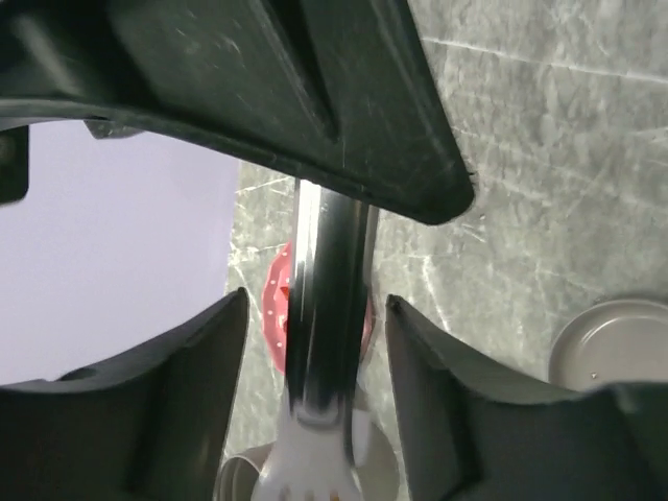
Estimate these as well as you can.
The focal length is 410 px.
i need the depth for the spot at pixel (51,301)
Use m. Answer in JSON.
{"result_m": 0.545}
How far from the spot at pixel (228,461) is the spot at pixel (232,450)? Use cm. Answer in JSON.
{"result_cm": 30.6}
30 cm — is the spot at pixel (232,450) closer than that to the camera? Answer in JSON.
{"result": false}
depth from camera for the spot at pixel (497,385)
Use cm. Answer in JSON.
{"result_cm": 6.9}
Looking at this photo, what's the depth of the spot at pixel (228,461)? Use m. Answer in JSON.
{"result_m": 0.386}
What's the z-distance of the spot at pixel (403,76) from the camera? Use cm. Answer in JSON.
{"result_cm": 8.4}
